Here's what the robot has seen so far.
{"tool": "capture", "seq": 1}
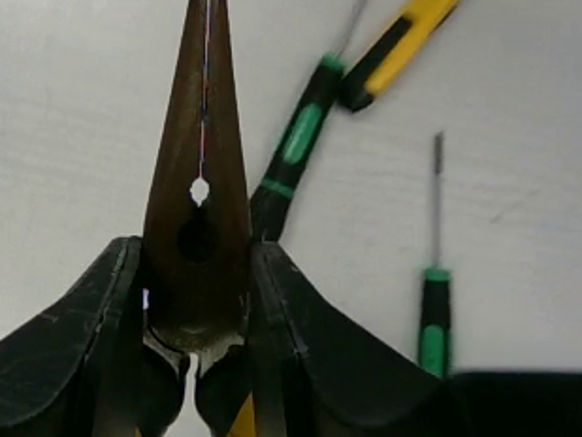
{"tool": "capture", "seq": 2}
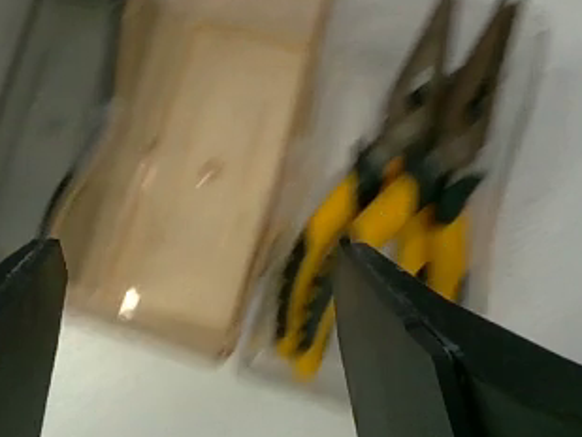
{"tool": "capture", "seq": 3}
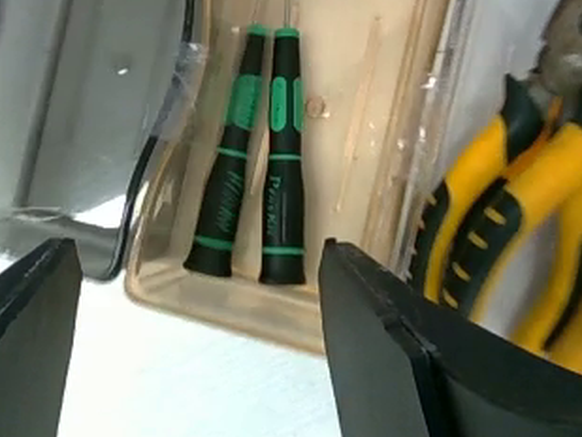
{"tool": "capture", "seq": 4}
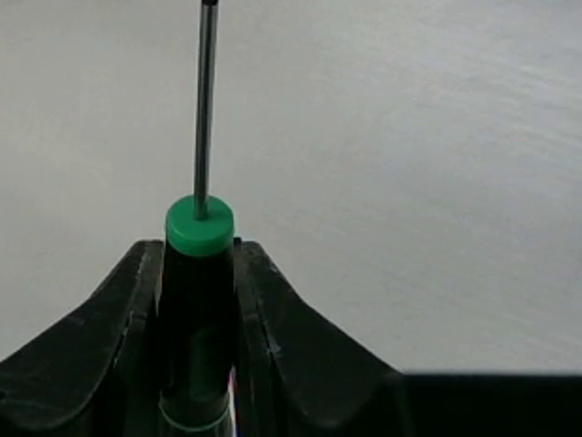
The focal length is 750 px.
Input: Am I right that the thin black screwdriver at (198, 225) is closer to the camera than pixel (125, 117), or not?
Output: yep
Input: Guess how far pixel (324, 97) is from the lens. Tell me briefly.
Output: It's 33.5 cm away.
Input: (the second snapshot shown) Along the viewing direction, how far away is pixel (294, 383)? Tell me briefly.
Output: 32.6 cm, roughly.
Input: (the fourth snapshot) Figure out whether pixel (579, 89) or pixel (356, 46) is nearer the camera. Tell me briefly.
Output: Pixel (579, 89) is nearer.
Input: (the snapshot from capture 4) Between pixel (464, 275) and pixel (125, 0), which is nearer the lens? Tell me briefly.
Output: pixel (464, 275)
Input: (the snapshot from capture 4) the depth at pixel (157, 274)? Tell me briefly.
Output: I'd say 12.4 cm.
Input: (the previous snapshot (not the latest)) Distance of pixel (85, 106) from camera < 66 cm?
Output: yep
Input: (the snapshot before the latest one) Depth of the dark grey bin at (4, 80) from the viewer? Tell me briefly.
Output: Roughly 27.4 cm from the viewpoint.
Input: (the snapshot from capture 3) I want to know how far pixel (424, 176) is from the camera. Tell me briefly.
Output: Approximately 25.7 cm.
